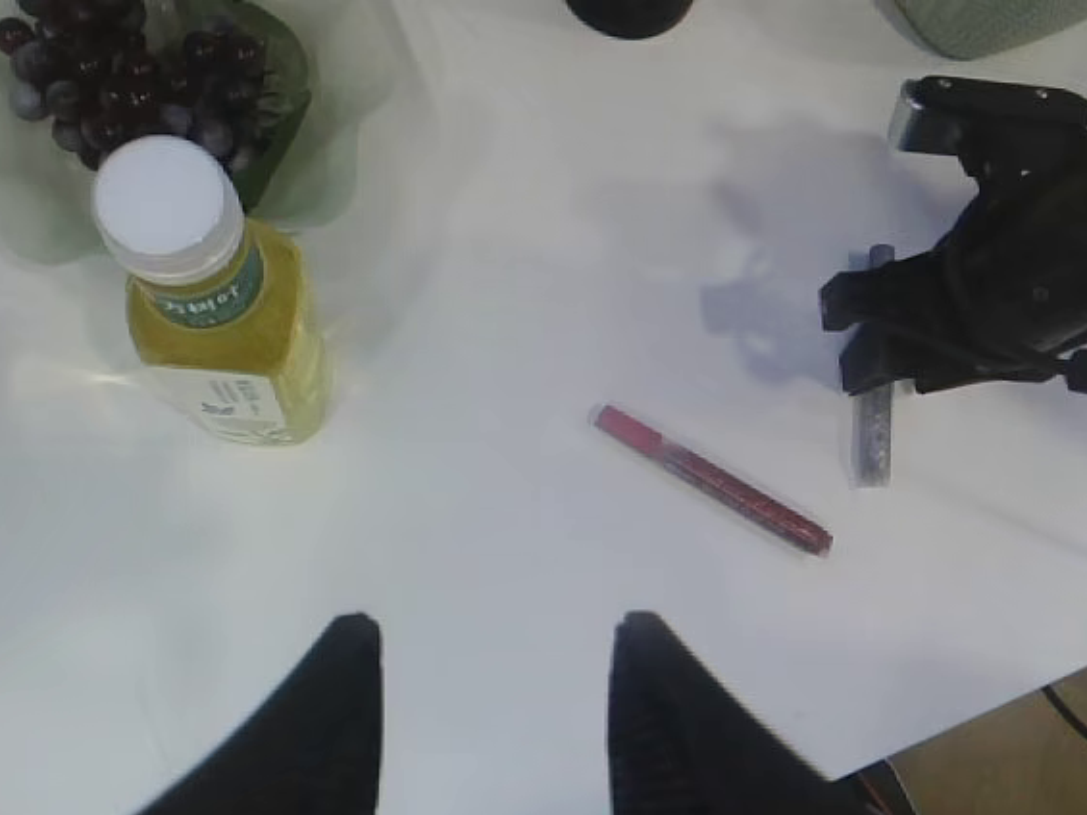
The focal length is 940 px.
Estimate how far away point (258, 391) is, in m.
0.366
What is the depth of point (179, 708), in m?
0.438
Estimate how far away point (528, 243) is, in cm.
50.4
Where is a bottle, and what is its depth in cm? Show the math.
Location: (224, 331)
Opposite edges: (129, 318), (300, 265)
Size in the image = sqrt((300 - 129)**2 + (318 - 265)**2) = 179 px
True size ~ 6.3 cm
Depth = focal length * true size / size in the image = 940 * 6.3 / 179 = 33.1 cm
